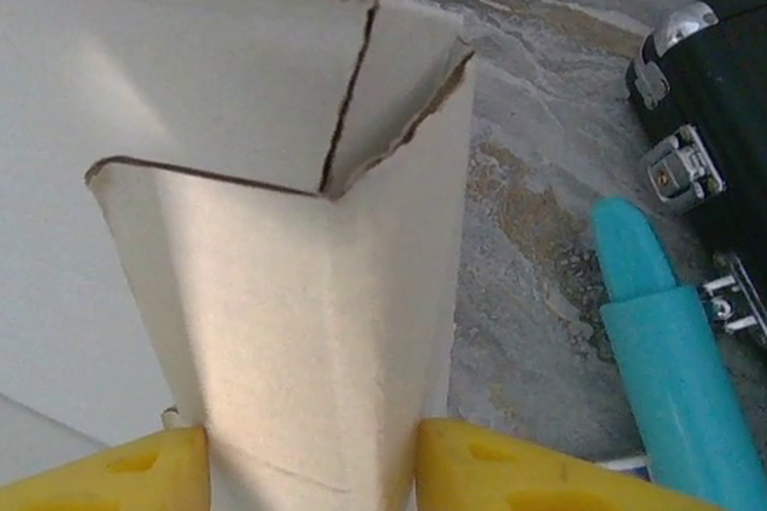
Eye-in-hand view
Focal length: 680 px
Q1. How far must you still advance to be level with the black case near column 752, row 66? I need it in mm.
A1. 150 millimetres

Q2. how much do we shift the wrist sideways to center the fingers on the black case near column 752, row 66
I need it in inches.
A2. right: 5.8 inches

